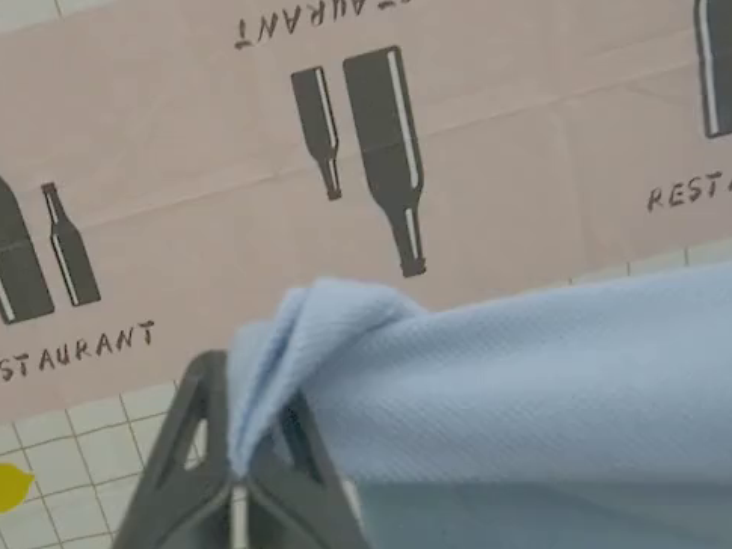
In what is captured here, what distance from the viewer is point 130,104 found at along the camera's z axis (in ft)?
1.793

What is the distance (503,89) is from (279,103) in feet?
0.569

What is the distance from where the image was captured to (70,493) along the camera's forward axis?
606mm

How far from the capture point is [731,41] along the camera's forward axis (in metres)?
0.647

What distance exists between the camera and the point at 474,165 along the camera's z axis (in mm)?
622

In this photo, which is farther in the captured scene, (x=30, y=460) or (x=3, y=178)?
(x=30, y=460)

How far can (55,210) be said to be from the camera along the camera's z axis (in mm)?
550

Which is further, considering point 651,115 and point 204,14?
point 651,115

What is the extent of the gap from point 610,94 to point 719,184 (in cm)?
12.4

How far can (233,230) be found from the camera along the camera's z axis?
0.587m

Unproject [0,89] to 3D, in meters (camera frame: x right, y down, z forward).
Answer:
(-0.272, -0.142, 0.520)

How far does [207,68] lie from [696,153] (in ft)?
1.306

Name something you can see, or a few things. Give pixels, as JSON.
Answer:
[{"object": "pink bottle band", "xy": [180, 169]}]

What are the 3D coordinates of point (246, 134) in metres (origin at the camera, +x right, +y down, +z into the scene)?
(-0.093, -0.109, 0.573)

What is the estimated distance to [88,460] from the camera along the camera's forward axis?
0.603 metres

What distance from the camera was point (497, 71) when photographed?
0.609 meters

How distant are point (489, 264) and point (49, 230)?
36.0 cm
